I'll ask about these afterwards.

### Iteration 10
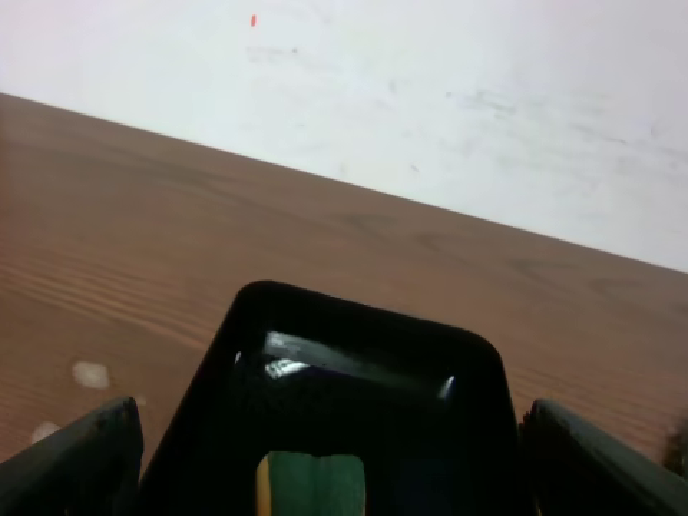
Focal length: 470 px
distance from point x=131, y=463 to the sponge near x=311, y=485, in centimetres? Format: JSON {"answer_cm": 17.9}

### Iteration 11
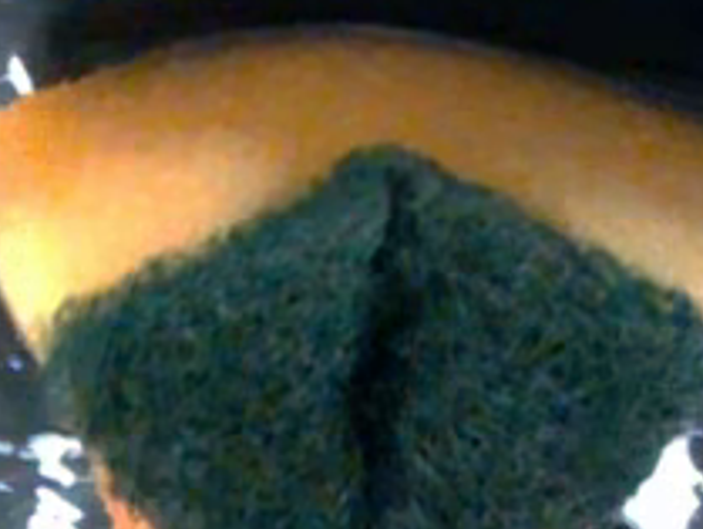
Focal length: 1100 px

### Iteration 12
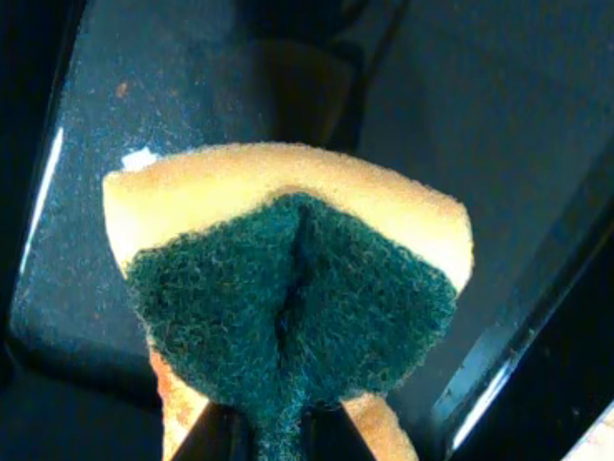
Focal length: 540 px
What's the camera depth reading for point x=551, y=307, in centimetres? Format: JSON {"answer_cm": 19.3}
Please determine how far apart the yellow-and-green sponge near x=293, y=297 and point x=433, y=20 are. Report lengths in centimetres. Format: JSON {"answer_cm": 10.6}
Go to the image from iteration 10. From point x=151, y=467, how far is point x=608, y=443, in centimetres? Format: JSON {"answer_cm": 19.6}

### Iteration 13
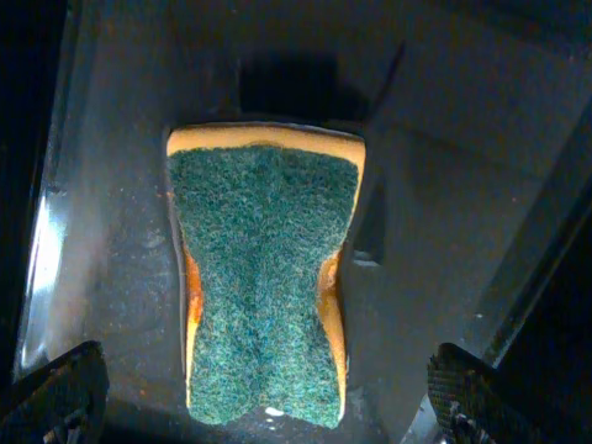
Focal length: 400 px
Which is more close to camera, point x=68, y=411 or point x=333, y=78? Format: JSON {"answer": "point x=68, y=411"}
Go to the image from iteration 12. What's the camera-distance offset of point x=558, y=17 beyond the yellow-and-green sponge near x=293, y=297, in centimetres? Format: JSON {"answer_cm": 7.4}

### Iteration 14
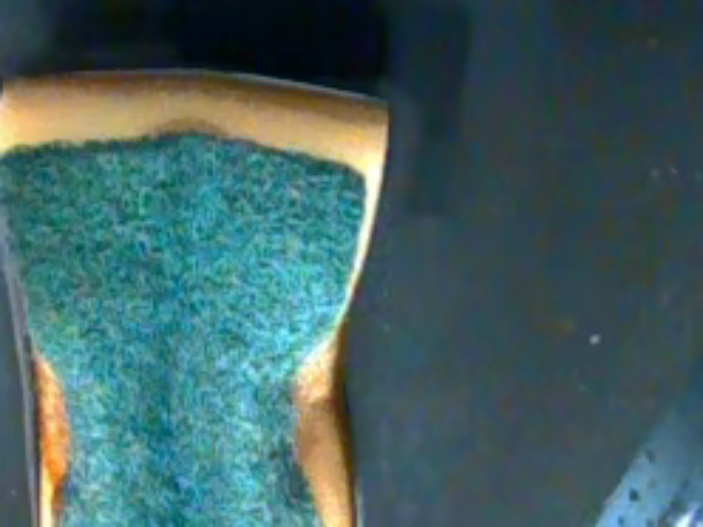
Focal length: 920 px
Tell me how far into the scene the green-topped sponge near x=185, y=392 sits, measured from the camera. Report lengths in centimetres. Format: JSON {"answer_cm": 12.9}
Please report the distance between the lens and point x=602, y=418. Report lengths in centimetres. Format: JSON {"answer_cm": 17.7}
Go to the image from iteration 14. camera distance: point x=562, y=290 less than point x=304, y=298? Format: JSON {"answer": false}
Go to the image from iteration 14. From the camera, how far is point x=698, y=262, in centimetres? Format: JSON {"answer_cm": 16.5}
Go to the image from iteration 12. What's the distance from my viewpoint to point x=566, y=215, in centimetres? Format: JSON {"answer_cm": 18.2}
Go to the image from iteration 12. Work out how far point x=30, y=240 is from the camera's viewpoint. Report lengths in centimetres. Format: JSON {"answer_cm": 17.1}
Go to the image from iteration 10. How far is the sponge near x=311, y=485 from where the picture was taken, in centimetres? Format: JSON {"answer_cm": 24.9}
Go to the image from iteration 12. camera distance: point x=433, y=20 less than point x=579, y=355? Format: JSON {"answer": true}
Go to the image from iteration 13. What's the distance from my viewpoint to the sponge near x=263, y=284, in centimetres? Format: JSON {"answer_cm": 11.7}
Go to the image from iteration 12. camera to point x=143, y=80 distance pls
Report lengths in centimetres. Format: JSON {"answer_cm": 15.2}
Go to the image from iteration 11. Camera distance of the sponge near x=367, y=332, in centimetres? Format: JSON {"answer_cm": 7.4}
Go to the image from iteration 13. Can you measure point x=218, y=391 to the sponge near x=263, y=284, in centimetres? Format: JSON {"answer_cm": 3.8}
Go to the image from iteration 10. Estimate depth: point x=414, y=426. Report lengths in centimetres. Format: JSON {"answer_cm": 30.9}
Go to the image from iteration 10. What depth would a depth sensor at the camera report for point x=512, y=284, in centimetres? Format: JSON {"answer_cm": 49.1}
